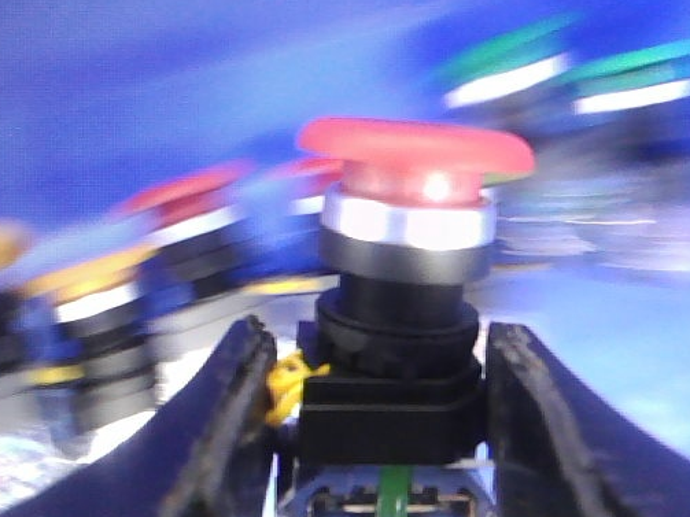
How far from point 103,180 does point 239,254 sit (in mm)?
57

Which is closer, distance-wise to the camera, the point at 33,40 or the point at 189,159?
the point at 33,40

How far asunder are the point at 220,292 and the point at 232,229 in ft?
0.073

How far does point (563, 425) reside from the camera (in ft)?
0.267

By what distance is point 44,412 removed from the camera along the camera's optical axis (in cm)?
22.6

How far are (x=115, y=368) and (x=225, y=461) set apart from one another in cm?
16.1

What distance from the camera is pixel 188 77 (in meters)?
0.244

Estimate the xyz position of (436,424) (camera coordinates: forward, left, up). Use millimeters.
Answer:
(102, -14, -25)

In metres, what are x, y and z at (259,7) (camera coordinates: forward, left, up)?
(0.218, 0.028, 0.082)

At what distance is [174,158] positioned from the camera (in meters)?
0.247

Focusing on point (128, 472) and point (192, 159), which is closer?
point (128, 472)

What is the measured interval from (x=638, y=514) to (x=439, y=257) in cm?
4.6

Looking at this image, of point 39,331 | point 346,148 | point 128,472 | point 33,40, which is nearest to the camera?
point 128,472

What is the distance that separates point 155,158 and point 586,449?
0.671ft

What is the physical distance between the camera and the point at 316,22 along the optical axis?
0.236 meters

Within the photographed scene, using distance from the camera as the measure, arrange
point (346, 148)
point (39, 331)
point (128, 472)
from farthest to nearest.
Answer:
point (39, 331) → point (346, 148) → point (128, 472)

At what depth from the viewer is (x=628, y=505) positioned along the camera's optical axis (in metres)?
0.063

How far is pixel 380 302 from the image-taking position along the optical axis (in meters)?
0.103

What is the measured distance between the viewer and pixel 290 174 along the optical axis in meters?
0.242

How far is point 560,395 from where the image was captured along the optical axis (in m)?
0.089

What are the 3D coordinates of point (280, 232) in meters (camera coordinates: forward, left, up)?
(0.237, 0.023, 0.009)

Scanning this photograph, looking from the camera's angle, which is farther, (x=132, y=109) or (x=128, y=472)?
(x=132, y=109)

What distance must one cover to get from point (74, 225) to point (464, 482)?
0.596ft
